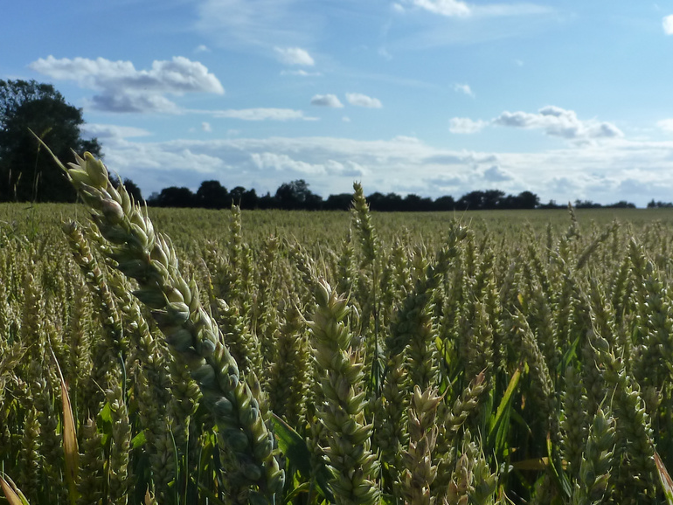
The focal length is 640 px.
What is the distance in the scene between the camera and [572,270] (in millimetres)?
2775

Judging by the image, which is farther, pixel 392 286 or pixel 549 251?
pixel 549 251

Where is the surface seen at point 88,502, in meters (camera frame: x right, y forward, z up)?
(-0.59, 1.67, -0.61)

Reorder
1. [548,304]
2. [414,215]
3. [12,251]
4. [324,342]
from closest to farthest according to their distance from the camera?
[324,342] → [548,304] → [12,251] → [414,215]

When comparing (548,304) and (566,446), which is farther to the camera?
(548,304)

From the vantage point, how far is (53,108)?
65201mm

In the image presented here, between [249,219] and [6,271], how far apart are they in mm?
14207

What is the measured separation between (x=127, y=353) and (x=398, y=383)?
1.12 meters

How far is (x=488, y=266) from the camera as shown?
305 centimetres

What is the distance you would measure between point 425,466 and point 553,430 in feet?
4.93

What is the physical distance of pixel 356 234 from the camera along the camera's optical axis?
113 inches

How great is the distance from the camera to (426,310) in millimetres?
1662

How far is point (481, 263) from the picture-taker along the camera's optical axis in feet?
10.1

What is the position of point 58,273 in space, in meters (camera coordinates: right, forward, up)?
(-1.63, 4.02, -0.12)

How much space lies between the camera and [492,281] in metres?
2.95

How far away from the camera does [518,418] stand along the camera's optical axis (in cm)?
269

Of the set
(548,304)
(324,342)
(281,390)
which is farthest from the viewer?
(548,304)

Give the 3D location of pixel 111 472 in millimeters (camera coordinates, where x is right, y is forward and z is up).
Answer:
(-582, 1791, -576)

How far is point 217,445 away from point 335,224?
12.7 metres

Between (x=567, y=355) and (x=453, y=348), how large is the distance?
575 millimetres

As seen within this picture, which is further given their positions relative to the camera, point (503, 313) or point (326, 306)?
point (503, 313)

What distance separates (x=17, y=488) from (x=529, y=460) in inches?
64.1

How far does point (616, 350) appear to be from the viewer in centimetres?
186
